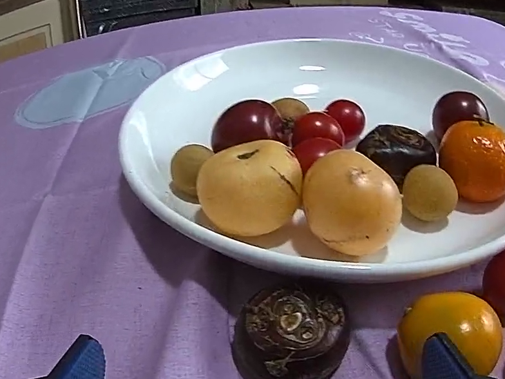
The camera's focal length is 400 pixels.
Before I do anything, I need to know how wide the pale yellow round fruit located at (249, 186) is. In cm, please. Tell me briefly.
Close to 4 cm.
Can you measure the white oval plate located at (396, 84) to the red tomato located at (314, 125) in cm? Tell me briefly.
Around 13 cm, point to point.
